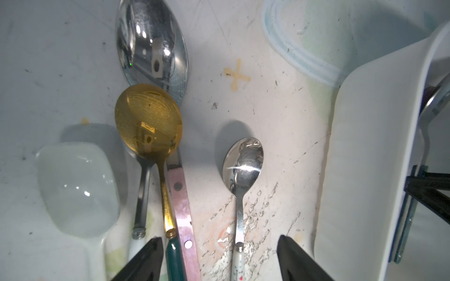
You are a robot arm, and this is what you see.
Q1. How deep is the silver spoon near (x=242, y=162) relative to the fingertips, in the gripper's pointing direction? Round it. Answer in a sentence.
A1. The forward distance from the fingertips along the approach axis to the silver spoon near (x=242, y=162) is 4 cm.

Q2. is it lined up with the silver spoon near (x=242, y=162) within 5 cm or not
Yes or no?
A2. Yes

